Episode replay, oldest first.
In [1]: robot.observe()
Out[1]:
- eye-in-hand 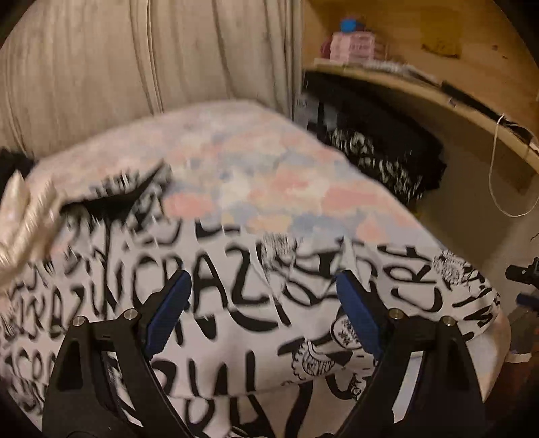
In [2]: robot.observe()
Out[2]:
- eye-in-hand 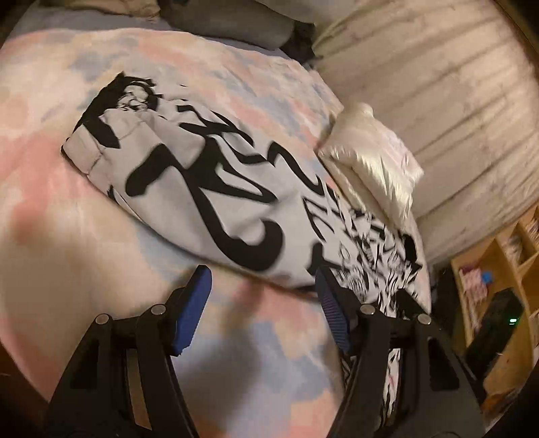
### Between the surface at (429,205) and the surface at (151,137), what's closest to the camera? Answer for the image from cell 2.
The surface at (151,137).

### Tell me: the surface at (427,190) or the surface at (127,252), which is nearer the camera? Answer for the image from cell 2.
The surface at (127,252).

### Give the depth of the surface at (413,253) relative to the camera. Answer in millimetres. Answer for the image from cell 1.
Around 308 millimeters.

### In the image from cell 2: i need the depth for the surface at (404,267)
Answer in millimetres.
Around 529 millimeters.

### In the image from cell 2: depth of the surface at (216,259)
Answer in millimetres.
Around 126 millimeters.

